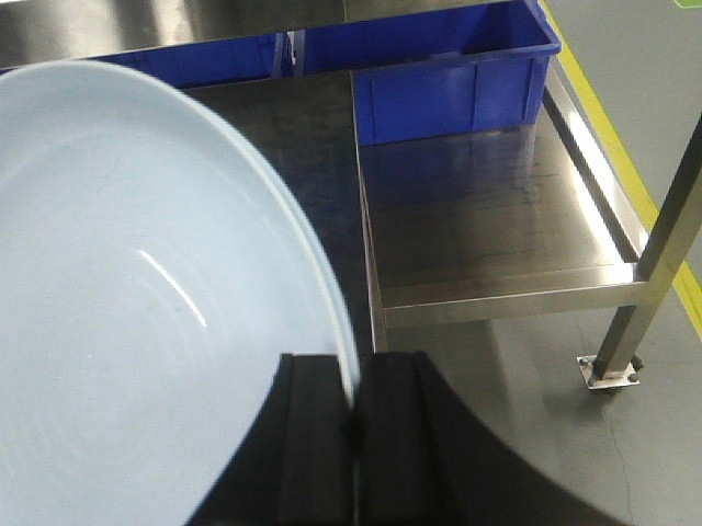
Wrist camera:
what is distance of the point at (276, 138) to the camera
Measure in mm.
465 mm
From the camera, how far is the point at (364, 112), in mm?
1077 mm
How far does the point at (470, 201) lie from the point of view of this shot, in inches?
39.2 in
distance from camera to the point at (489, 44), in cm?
124.8 cm
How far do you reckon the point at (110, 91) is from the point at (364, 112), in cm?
96.0 cm
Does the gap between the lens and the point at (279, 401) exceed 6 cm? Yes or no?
Yes
